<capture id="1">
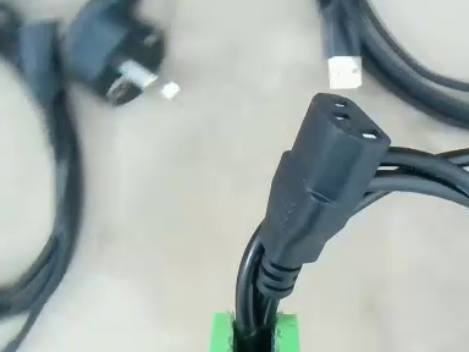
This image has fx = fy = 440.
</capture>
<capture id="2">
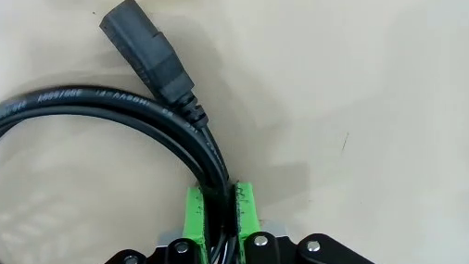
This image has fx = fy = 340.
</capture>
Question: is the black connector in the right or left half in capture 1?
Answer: right

